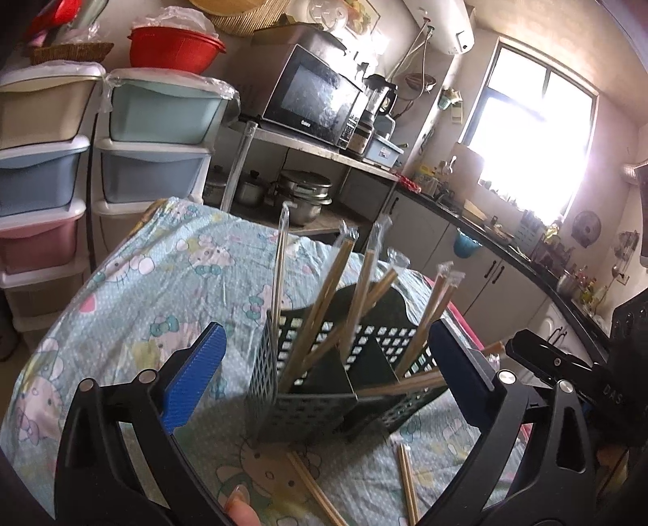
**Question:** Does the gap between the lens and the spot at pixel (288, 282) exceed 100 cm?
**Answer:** nope

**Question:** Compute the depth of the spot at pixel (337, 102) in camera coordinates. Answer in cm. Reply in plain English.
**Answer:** I'd say 78.7 cm.

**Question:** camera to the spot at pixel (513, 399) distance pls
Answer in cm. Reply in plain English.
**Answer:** Roughly 5.1 cm.

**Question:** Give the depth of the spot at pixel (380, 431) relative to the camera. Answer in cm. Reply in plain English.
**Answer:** That's 24.1 cm.

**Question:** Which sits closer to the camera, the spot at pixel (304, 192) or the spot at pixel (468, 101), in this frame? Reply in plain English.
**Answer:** The spot at pixel (304, 192) is closest.

